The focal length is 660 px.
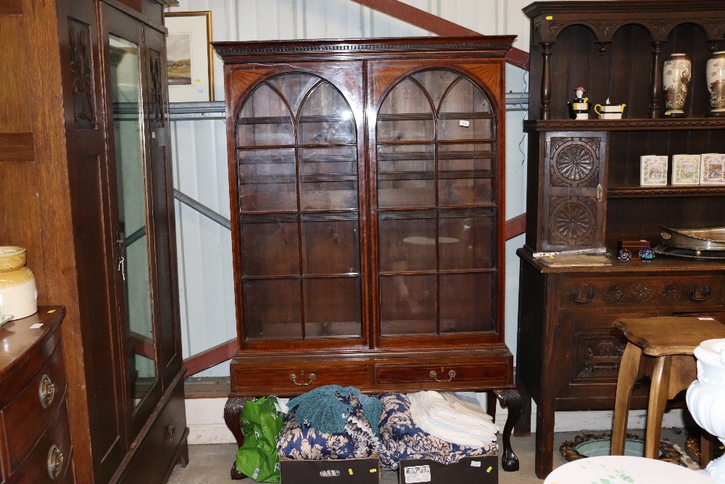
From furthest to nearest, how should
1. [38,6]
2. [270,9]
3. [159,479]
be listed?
[270,9] > [159,479] > [38,6]

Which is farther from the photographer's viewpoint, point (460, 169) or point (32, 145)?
point (460, 169)

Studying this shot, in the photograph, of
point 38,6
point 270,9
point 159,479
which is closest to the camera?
point 38,6

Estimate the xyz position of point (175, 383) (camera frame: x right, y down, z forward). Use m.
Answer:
(-0.91, 0.69, 3.20)

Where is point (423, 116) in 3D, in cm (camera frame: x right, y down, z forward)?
(30, -62, 322)

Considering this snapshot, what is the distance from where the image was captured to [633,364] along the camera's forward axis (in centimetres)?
249

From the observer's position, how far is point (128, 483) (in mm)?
2467

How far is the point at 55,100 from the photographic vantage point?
194 centimetres

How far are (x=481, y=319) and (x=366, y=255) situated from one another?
0.70 m

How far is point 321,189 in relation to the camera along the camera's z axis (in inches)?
129

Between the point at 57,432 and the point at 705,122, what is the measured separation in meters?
3.08

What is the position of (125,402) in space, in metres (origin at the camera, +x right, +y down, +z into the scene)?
(-0.90, 0.61, 2.50)

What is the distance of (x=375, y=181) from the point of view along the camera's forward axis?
3.15 m

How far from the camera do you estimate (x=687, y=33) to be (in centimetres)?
344

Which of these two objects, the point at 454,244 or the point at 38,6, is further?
the point at 454,244

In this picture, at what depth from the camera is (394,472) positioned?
136 inches

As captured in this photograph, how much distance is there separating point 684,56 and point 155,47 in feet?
8.38

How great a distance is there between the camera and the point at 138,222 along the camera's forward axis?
2.71 m

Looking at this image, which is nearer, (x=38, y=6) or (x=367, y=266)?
(x=38, y=6)

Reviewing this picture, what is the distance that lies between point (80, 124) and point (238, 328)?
1431 mm

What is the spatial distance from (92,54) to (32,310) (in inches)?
34.5

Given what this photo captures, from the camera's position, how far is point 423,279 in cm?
336

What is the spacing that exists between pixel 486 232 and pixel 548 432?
3.36ft
